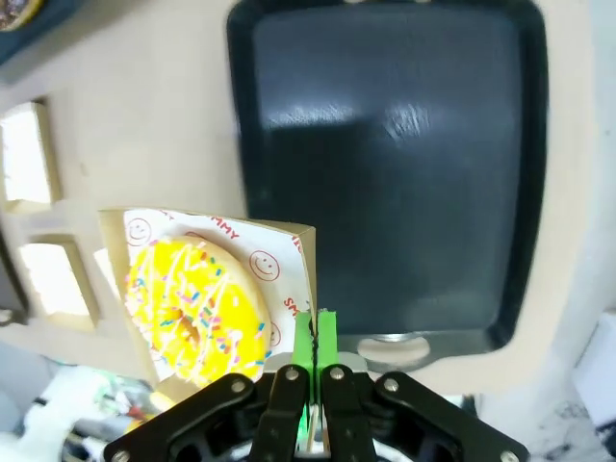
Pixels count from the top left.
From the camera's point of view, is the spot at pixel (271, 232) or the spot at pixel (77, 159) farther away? spot at pixel (77, 159)
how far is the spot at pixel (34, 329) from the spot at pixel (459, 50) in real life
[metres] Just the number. 0.801
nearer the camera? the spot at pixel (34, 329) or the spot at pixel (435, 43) spot at pixel (435, 43)
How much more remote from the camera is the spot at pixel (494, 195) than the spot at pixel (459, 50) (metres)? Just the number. 0.048
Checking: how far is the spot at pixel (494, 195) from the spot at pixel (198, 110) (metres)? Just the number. 0.303
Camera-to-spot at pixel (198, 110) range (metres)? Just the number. 0.317
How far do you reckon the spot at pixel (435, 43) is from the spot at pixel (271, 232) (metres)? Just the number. 0.243
